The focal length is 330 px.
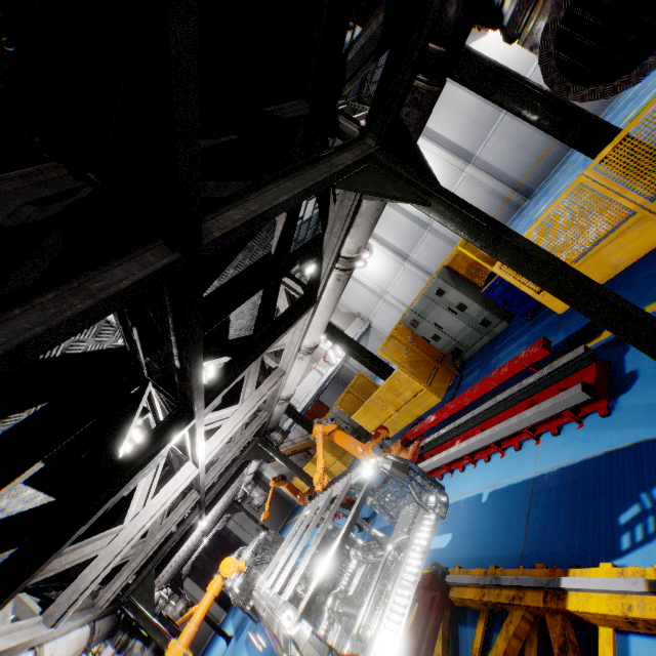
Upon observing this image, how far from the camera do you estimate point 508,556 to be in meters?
3.52

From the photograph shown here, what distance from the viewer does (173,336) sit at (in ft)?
6.93

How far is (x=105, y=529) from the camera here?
5277mm

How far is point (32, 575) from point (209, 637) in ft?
79.9

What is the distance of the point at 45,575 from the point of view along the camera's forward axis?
3.53m

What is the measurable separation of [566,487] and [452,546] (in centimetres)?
187

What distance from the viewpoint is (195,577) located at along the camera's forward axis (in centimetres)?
2677

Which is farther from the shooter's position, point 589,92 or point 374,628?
point 374,628

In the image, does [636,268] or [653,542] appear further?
[636,268]

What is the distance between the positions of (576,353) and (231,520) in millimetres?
24807

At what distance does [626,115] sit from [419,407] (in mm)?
12761

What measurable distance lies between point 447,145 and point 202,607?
914 inches

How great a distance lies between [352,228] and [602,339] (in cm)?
387

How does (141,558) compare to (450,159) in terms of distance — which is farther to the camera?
(450,159)

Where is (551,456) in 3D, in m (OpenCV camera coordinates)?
(2.67, 1.54, 3.92)

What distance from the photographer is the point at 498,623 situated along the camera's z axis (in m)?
3.11

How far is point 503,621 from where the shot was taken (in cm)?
307

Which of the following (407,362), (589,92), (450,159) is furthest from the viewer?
(450,159)

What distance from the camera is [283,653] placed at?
2.96 metres

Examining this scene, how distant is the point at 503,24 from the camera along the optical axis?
2.06 meters

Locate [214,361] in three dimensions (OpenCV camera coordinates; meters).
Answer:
(-1.17, 0.34, 3.39)

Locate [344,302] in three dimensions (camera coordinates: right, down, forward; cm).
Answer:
(168, -249, 3253)

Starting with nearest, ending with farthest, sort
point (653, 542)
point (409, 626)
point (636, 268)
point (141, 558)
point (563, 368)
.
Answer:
point (653, 542)
point (409, 626)
point (563, 368)
point (636, 268)
point (141, 558)
